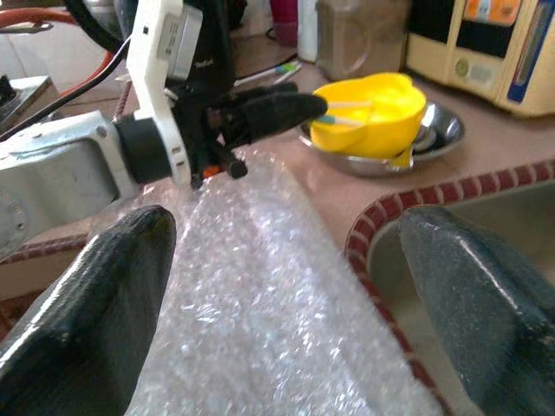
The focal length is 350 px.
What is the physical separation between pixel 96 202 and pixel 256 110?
4.86 inches

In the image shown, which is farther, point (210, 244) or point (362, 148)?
point (362, 148)

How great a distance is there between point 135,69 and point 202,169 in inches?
2.96

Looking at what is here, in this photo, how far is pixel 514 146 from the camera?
341mm

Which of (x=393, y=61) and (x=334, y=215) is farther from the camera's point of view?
(x=393, y=61)

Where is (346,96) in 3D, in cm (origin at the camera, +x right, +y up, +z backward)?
(7.4, 11.5, -36.8)

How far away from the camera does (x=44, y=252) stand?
269mm

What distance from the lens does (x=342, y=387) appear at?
13.9cm

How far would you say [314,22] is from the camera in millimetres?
572

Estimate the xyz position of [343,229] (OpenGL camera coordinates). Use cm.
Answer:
(5.2, -1.9, -26.7)

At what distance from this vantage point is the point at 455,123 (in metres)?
0.330

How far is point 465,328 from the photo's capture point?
0.070 m

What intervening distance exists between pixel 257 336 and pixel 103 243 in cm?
11.6

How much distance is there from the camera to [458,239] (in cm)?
7.2

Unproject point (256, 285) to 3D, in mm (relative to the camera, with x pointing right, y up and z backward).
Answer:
(-11, -45, -191)

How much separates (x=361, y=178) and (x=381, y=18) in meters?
0.268

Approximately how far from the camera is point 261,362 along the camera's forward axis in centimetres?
15.9

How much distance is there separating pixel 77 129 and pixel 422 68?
0.441 m

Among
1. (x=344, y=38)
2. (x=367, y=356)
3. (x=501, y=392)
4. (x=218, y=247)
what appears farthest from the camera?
(x=344, y=38)

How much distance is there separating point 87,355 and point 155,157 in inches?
6.96

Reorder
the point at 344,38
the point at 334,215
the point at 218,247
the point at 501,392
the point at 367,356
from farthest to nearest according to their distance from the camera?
the point at 344,38
the point at 334,215
the point at 218,247
the point at 367,356
the point at 501,392

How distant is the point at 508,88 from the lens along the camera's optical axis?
0.354m

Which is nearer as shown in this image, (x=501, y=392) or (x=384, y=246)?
(x=501, y=392)
